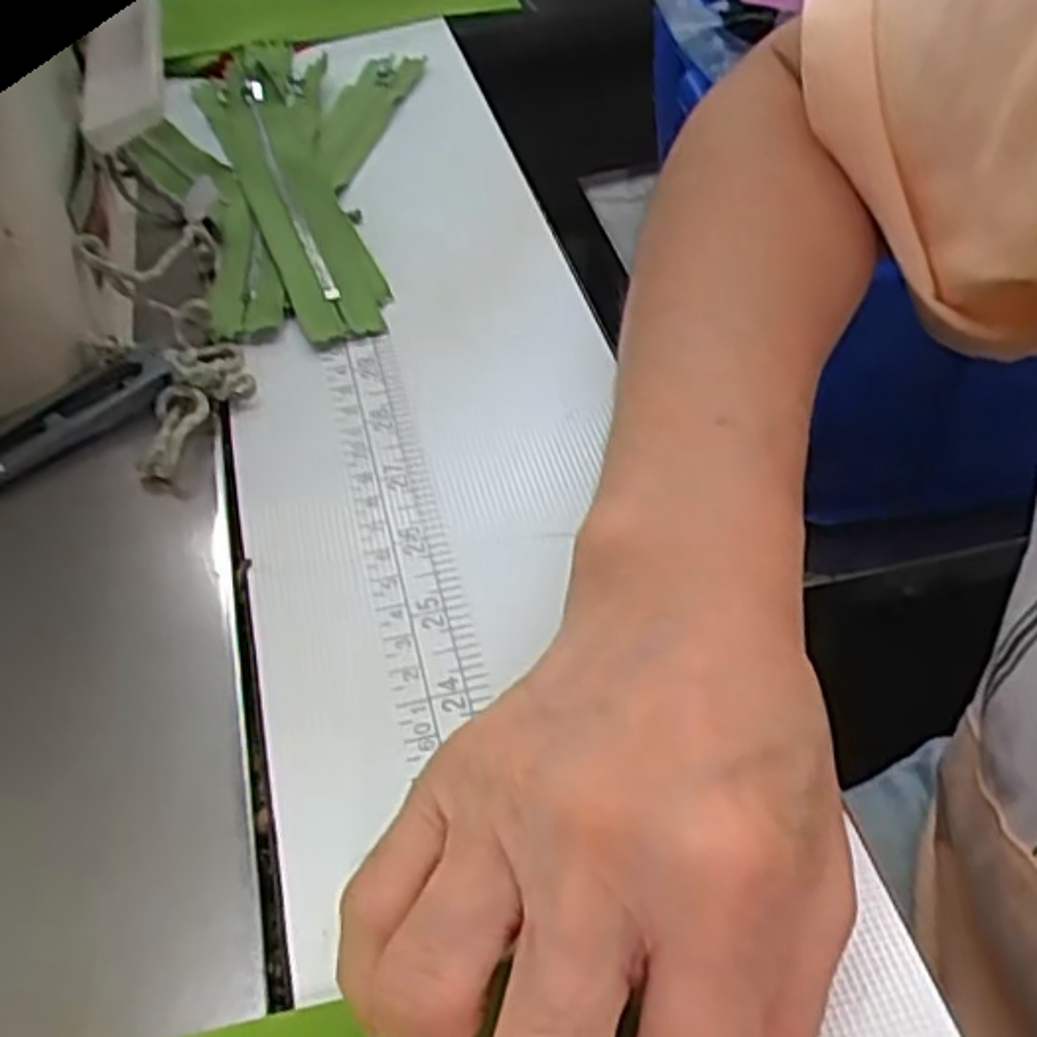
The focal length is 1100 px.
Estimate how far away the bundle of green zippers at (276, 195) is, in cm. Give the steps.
Endpoints: (272, 44), (272, 333)
True span ≈ 10.9 cm
Span in pixels = 333 - 44 = 289 px
Depth = focal length × true span / span in pixels = 1100 × 10.9 / 289 = 41.5 cm
